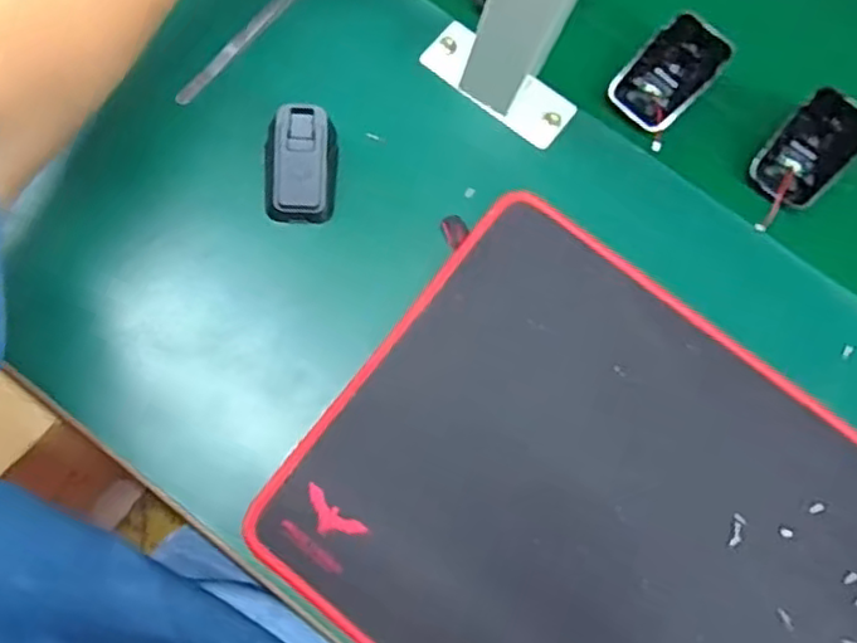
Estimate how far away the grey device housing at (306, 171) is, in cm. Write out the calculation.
Endpoints: (304, 104), (298, 222)
True size ≈ 7.3 cm
Size in the image = sqrt((304 - 298)^2 + (222 - 104)^2) = 118 px
Focal length ≈ 760 px
Depth = focal length * true size / size in the image = 760 * 7.3 / 118 = 47.0 cm
